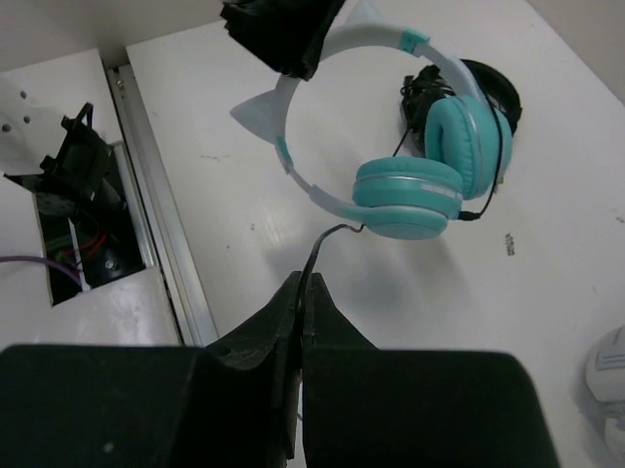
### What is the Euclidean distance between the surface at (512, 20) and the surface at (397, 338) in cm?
59.8

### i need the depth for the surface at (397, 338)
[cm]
44.8

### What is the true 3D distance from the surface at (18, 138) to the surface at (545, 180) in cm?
61.9

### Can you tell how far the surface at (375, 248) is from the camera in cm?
49.3

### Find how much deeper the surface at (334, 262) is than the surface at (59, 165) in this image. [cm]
11.9

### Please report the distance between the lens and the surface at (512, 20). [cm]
66.8

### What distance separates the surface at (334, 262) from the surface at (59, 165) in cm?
31.1

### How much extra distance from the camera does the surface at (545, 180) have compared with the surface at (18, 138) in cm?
21.2

